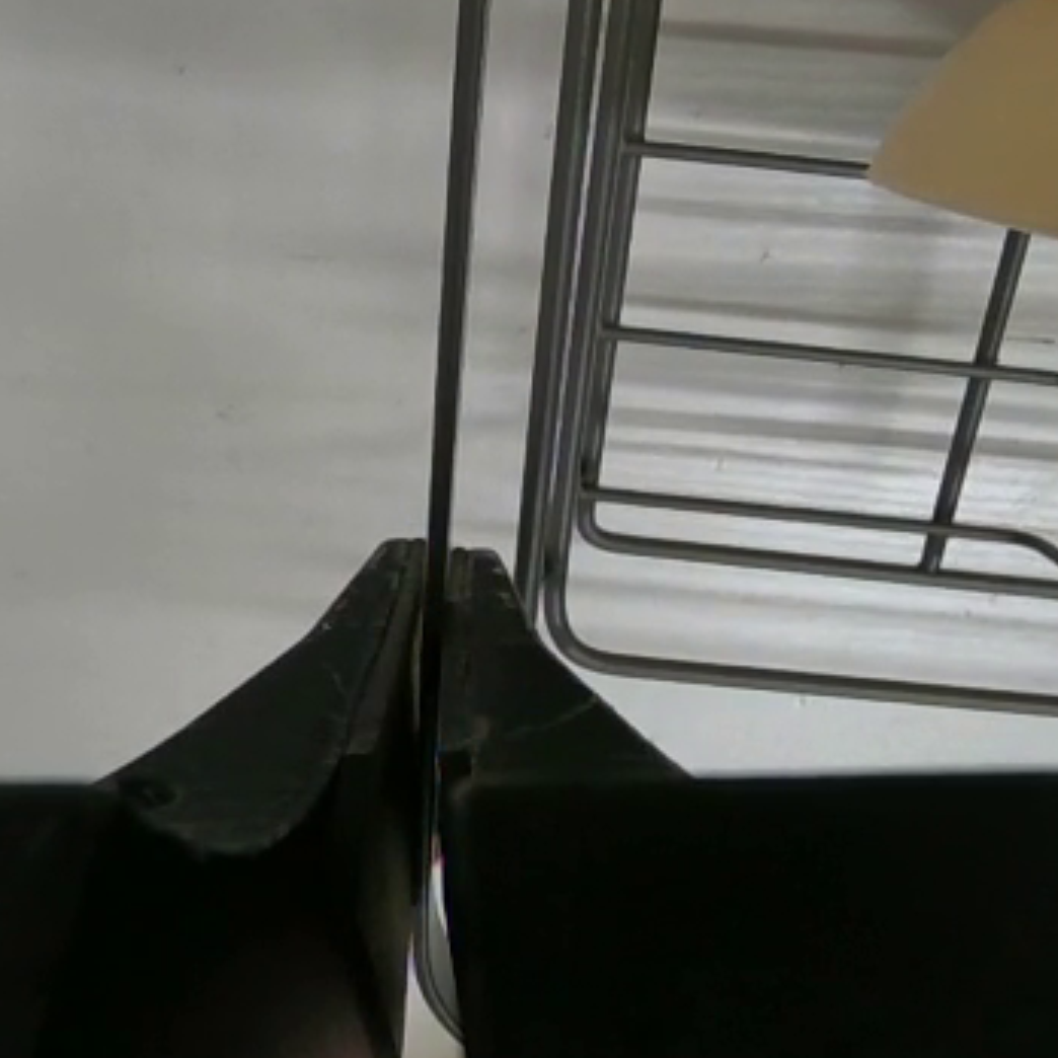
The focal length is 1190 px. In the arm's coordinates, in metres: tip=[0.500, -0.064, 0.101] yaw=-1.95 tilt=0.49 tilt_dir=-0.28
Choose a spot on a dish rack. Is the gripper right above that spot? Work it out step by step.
Dish rack: pixel (947, 542)
Spot straight below the gripper: (469, 359)
Offset right in the picture ≈ 0.095 m
Offset up in the picture ≈ -0.038 m
Picture right, in the arm's axes = (cos(yaw), sin(yaw)) = (cos(-1.95), sin(-1.95)) = (-0.370, -0.929)
Picture up, in the arm's axes = (-sin(yaw), cos(yaw)) = (0.929, -0.370)
Move = offset right · picture right + offset up · picture up = 0.095 · (-0.370, -0.929) + (-0.038) · (0.929, -0.370) = (-0.070, -0.074) m
Target = tip + move = (0.500, -0.064) + (-0.070, -0.074) = (0.430, -0.138) m
Length of the move = √((-0.070)² + (-0.074)²) = 0.102 m
Lined up (within 0.02 m)? 0.102 ≥ 0.02, so no
